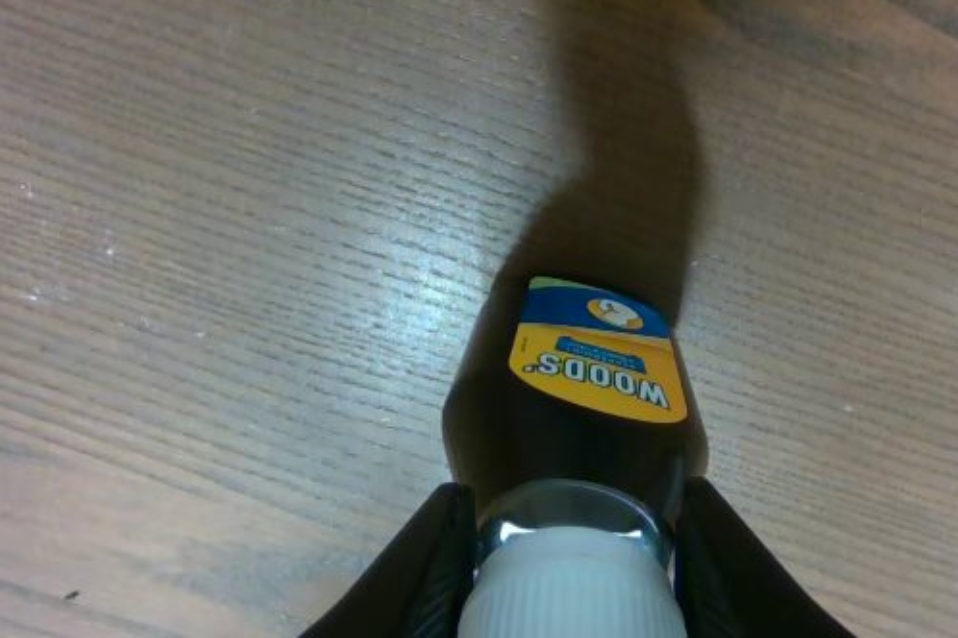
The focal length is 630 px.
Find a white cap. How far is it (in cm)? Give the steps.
Location: (572, 583)
Edges: (478, 582), (668, 582)
Apparent size = 668 - 478 = 190 px
Physical size ≈ 2.4 cm
Depth = focal length * physical size / apparent size = 630 * 2.4 / 190 = 8.0 cm
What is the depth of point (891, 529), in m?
0.197
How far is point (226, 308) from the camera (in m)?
0.175
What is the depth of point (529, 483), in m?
0.090
